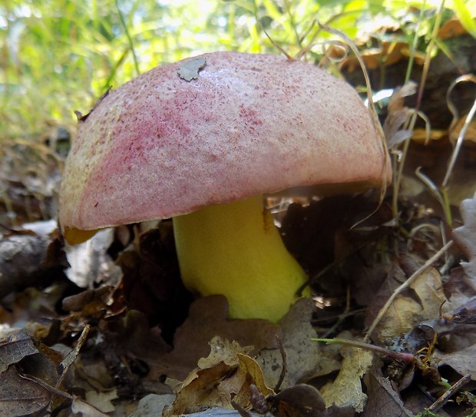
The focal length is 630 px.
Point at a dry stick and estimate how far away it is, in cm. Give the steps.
Pixel: (404, 287)
Opposite edges: (364, 341), (450, 240)
Span in the image = √((450 − 364)² + (341 − 240)²) = 133 px
Actual span ≈ 4.3 cm
Distance = focal length × actual span ÷ span in the image = 630 × 4.3 ÷ 133 = 20.4 cm
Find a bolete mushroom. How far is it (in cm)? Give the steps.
Pixel: (219, 165)
Opposite edges: (62, 190), (380, 140)
Span in the image = √((380 − 62)² + (190 − 140)²) = 322 px
Actual span ≈ 9.5 cm
Distance = focal length × actual span ÷ span in the image = 630 × 9.5 ÷ 322 = 18.6 cm
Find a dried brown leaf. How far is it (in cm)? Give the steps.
Pixel: (204, 331)
Opposite edges: (152, 365), (267, 320)
Span in the image = √((267 − 152)² + (365 − 320)²) = 123 px
Actual span ≈ 4.1 cm
Distance = focal length × actual span ÷ span in the image = 630 × 4.1 ÷ 123 = 21.0 cm
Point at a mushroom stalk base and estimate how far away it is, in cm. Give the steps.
Pixel: (238, 259)
Opposite edges: (186, 214), (292, 303)
Span in the image = √((292 − 186)² + (303 − 214)²) = 138 px
Actual span ≈ 4.8 cm
Distance = focal length × actual span ÷ span in the image = 630 × 4.8 ÷ 138 = 21.9 cm
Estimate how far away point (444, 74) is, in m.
0.264
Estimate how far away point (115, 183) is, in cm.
17.9
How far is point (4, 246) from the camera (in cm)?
26.3
